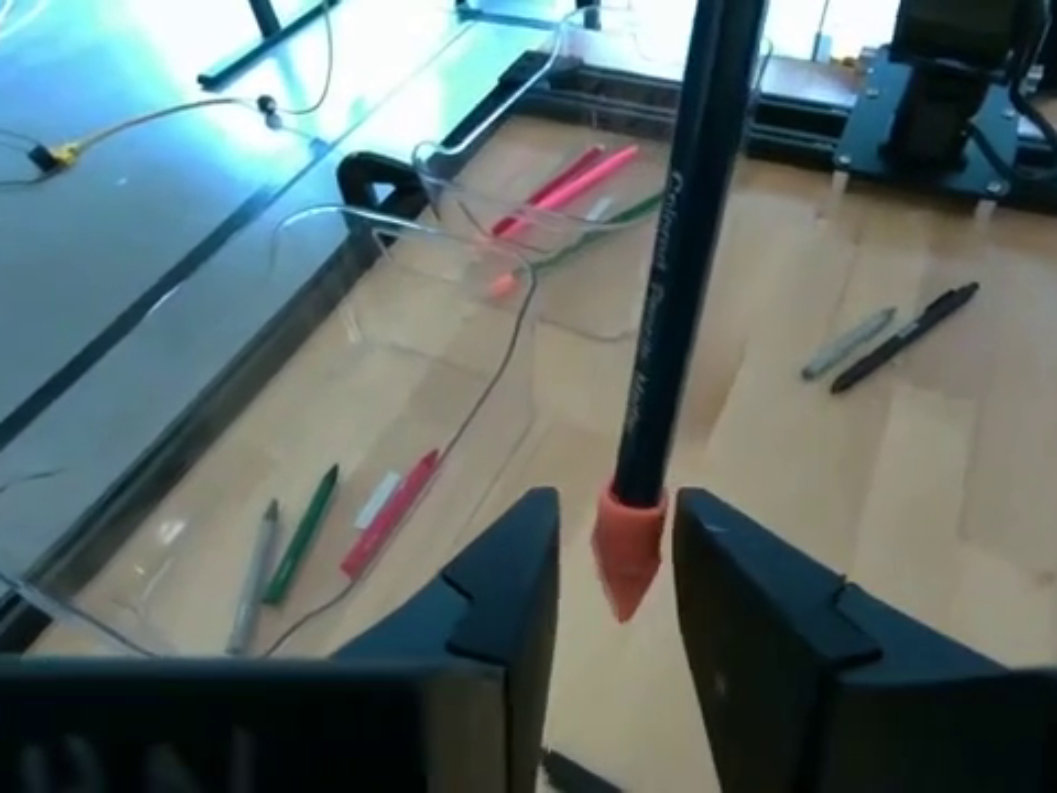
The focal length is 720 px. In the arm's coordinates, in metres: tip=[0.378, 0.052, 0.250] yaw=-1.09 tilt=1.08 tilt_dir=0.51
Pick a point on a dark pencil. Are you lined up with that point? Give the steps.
Dark pencil: pixel (681, 245)
Where the gripper would land, going straight down: (620, 528)
Error right in the picture ≈ 0.007 m
Error up in the picture ≈ 0.019 m
Picture right, in the arm's axes = (cos(yaw), sin(yaw)) = (cos(-1.09), sin(-1.09)) = (0.462, -0.887)
Picture up, in the arm's axes = (-sin(yaw), cos(yaw)) = (0.887, 0.462)
Move = error right × picture right + error up × picture up = 0.007 × (0.462, -0.887) + 0.019 × (0.887, 0.462) = (0.020, 0.003) m
New position = tip + move = (0.378, 0.052) + (0.020, 0.003) = (0.398, 0.055) m
Distance to move = √(0.020² + 0.003²) = 0.02022 m
Lined up (within 0.02 m)? 0.02022 ≥ 0.02, so no
